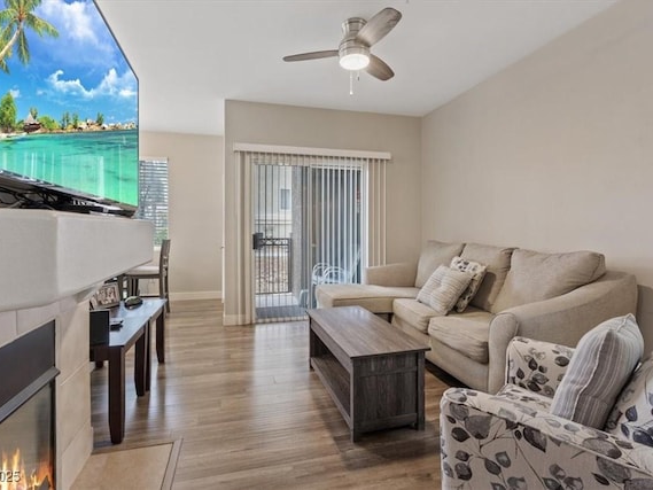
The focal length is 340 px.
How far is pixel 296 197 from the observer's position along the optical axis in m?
4.08

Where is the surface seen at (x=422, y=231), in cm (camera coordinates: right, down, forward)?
(128, -18, 450)

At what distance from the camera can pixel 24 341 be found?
1.05 m

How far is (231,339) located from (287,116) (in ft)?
8.51

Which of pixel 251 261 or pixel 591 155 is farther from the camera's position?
pixel 251 261

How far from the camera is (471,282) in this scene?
279 centimetres

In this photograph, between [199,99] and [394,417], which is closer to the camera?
[394,417]

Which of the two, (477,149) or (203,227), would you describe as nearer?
(477,149)

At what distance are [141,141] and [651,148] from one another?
18.5 feet

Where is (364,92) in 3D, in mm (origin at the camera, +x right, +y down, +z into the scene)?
(407, -1644, 3637)

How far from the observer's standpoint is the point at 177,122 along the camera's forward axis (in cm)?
464

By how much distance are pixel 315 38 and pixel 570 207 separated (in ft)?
7.66

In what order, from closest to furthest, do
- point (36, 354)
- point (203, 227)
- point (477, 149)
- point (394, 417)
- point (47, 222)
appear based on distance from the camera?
point (47, 222) → point (36, 354) → point (394, 417) → point (477, 149) → point (203, 227)

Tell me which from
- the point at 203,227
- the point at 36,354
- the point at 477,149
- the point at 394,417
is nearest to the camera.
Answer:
the point at 36,354

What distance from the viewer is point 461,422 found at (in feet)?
3.32

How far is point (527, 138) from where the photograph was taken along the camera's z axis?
2912 millimetres

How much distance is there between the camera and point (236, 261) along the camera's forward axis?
3.88 m

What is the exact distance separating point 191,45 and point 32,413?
268 cm

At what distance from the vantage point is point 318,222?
414 centimetres

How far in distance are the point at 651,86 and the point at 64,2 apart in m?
2.99

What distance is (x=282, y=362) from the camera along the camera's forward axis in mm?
2837

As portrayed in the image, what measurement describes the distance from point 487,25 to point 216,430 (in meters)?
3.23

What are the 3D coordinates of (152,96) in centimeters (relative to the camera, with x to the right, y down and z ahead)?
(-194, -165, 373)
